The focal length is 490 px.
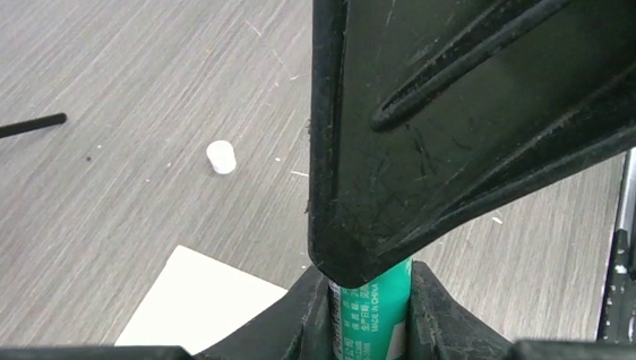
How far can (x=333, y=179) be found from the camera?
0.08 m

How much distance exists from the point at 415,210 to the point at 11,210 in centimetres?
41.7

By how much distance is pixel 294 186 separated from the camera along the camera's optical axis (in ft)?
1.37

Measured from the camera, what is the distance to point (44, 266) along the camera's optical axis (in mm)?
385

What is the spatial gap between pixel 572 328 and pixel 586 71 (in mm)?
339

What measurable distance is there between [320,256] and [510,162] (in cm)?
3.8

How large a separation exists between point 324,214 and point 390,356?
0.153 feet

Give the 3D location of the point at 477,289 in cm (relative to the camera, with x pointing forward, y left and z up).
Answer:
(36.2, -12.3, -8.4)

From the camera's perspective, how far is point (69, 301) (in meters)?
0.37

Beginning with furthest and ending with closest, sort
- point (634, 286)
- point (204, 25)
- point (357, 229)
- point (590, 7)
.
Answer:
point (204, 25) → point (634, 286) → point (357, 229) → point (590, 7)

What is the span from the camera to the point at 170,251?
388 mm

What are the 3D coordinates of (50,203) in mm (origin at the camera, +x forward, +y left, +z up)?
(414, 211, -19)

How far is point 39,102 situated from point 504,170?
1.597 feet

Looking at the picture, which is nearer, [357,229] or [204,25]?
[357,229]

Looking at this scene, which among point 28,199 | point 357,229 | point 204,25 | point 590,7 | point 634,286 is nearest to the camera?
point 590,7

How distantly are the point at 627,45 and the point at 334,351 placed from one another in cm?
9.0

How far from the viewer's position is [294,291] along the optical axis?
0.11 meters

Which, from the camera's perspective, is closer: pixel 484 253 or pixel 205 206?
pixel 484 253

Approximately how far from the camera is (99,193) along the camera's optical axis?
418 mm

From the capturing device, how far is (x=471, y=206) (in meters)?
0.08

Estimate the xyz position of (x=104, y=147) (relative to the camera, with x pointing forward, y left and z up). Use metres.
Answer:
(0.443, 0.180, 0.027)

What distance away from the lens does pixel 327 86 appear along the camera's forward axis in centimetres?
7.4

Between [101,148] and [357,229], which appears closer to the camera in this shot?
[357,229]
